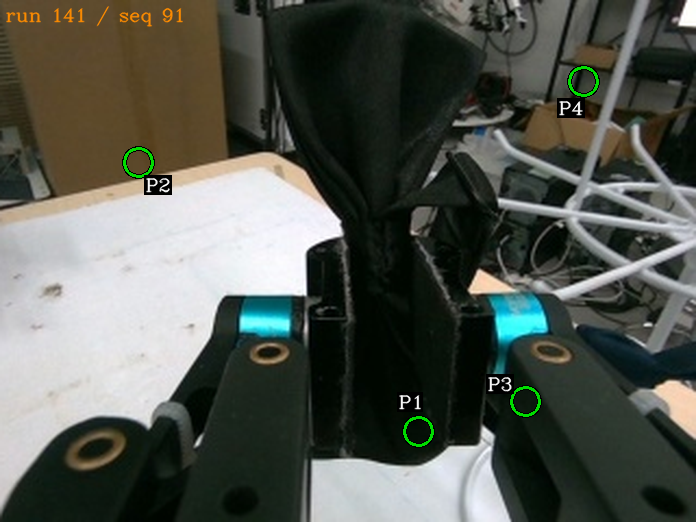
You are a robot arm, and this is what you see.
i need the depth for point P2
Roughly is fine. 190 centimetres
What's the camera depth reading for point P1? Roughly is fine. 10 centimetres
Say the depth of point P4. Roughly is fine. 288 centimetres
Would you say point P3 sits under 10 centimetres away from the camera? yes
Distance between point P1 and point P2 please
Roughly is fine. 205 centimetres
